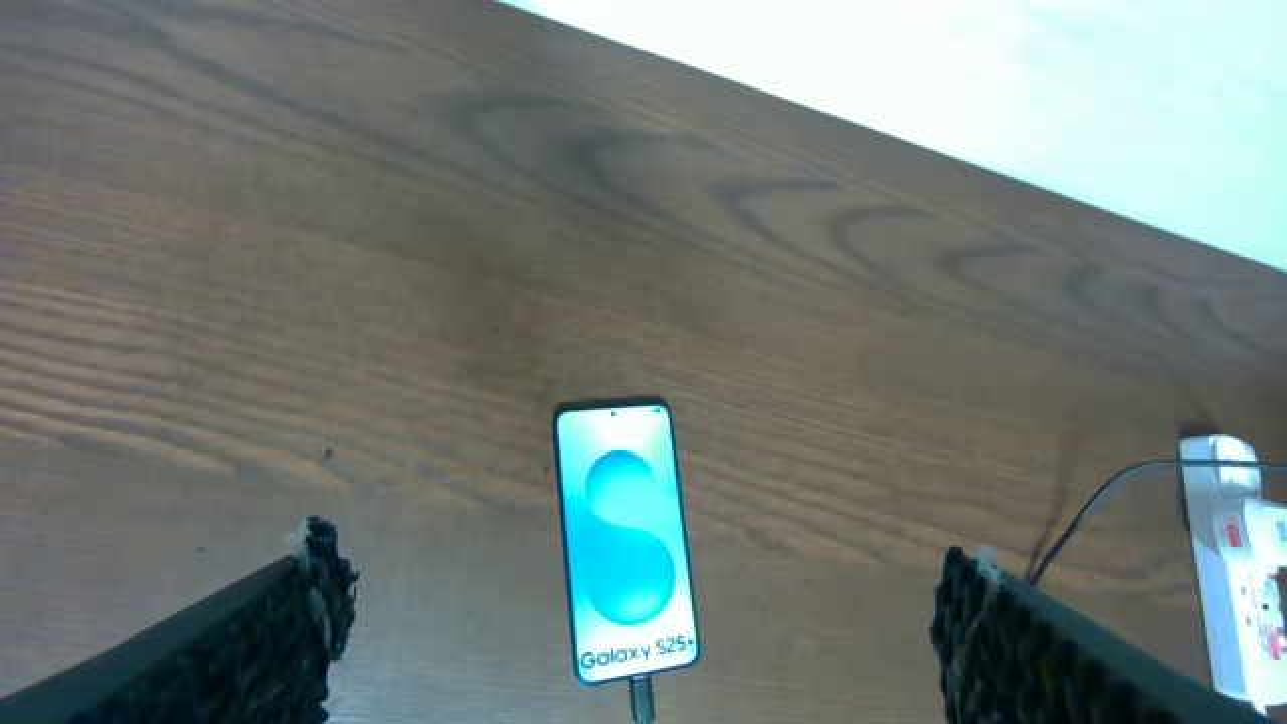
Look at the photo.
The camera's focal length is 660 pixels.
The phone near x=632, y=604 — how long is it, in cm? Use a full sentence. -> The physical length of the phone near x=632, y=604 comes to roughly 16.1 centimetres.
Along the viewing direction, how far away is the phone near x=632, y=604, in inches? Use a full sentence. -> The phone near x=632, y=604 lies at roughly 15.1 inches from the camera.
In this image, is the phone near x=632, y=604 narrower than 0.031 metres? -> No.
